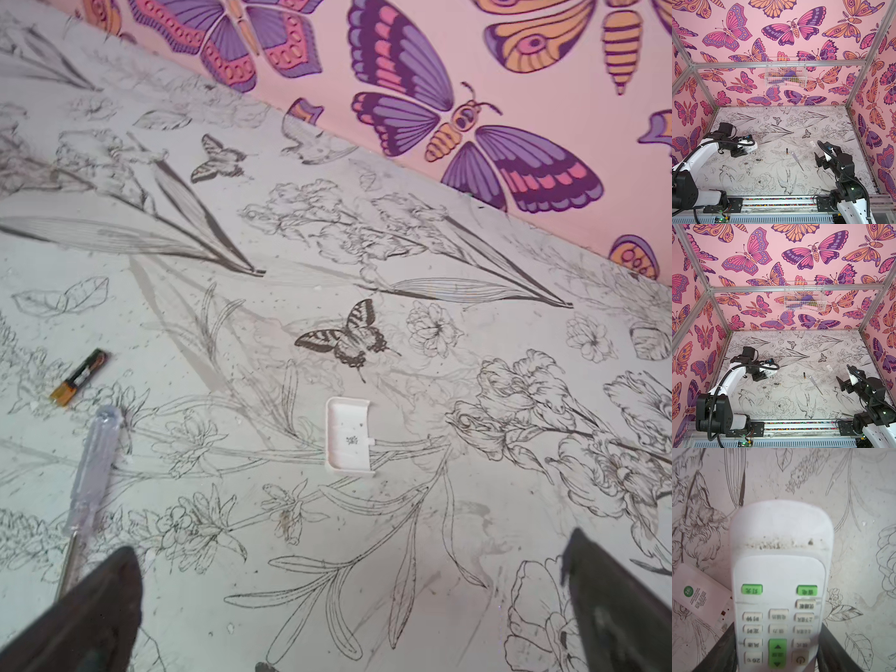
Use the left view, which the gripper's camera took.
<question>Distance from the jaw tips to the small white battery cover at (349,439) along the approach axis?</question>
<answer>Still 189mm.</answer>
